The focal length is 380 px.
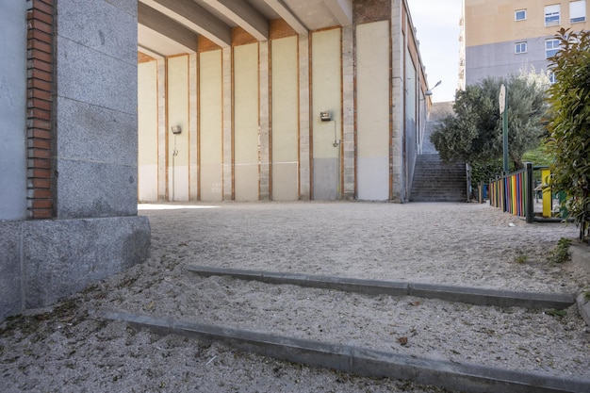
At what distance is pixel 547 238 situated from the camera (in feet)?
15.2

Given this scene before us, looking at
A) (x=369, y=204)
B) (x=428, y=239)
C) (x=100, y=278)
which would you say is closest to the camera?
(x=100, y=278)

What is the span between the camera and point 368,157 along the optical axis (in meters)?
15.2

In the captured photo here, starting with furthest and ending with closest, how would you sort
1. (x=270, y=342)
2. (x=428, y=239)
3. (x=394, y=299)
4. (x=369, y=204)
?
(x=369, y=204)
(x=428, y=239)
(x=394, y=299)
(x=270, y=342)

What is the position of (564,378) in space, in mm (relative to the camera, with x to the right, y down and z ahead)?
(1405, 950, 2004)

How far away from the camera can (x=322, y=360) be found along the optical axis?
2.41 meters

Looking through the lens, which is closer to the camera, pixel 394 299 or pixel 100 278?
pixel 394 299

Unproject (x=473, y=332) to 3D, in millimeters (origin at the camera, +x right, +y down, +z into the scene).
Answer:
(1201, 913, 2580)

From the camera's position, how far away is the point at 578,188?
11.7 feet

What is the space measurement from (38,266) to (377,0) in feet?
50.7

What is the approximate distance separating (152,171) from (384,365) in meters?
18.4

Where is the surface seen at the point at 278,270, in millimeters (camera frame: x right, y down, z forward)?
(-166, 747, 3852)

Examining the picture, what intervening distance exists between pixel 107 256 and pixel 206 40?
52.4 feet

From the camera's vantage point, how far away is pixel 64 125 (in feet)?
11.7

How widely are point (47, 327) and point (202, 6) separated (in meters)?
15.2

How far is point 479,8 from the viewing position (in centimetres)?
3278

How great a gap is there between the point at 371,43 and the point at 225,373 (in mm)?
14938

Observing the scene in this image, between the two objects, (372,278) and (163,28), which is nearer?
(372,278)

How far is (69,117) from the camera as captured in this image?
3621 mm

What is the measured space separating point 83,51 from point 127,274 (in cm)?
228

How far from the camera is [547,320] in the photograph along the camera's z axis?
2658mm

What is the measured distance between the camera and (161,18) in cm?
1595

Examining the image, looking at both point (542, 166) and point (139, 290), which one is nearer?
point (139, 290)
